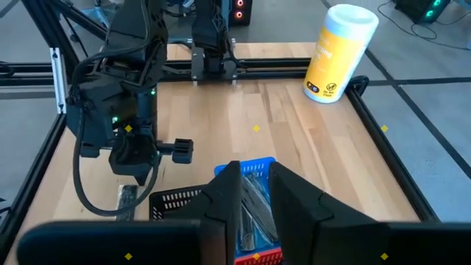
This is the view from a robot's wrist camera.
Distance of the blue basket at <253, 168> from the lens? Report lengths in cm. 44.9 centimeters.
